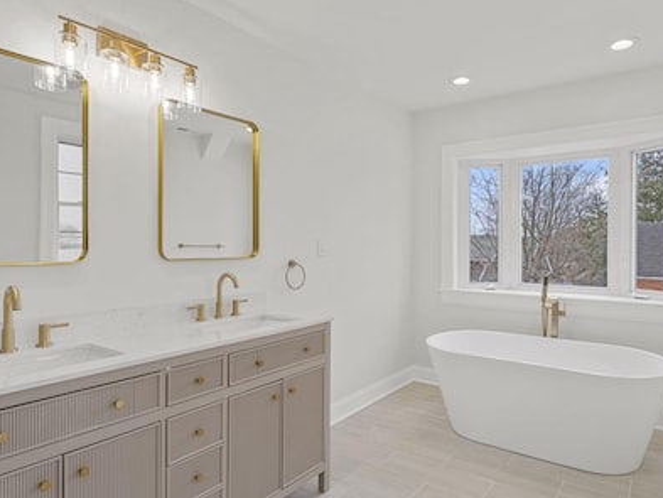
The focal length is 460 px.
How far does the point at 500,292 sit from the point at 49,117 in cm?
307

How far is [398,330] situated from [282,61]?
230cm

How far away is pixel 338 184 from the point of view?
3.24m

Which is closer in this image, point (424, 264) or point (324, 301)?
point (324, 301)

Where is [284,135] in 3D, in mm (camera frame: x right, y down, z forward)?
(-266, -688, 2849)

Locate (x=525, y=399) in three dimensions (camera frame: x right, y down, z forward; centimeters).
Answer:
(113, 87, 251)

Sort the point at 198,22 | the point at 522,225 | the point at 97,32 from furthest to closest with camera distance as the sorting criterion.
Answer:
the point at 522,225
the point at 198,22
the point at 97,32

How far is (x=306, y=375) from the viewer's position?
87.1 inches

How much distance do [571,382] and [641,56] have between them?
2080 mm

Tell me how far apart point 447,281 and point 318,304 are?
4.45 feet

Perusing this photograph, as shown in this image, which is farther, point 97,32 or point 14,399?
point 97,32

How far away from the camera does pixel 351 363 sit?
339 centimetres

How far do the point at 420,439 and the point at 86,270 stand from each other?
2.09 metres

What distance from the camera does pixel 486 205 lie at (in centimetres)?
396

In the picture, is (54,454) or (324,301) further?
(324,301)

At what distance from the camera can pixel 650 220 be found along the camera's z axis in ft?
10.1

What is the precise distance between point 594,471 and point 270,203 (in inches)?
92.4

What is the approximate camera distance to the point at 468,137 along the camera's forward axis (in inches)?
146

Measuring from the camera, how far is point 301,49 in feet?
9.30

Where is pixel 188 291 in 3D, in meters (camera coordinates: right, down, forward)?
(-0.68, 0.21, 2.36)

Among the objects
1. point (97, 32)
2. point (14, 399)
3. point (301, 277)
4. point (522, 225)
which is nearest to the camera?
point (14, 399)

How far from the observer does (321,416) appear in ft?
7.53

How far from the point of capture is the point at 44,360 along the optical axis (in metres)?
1.78
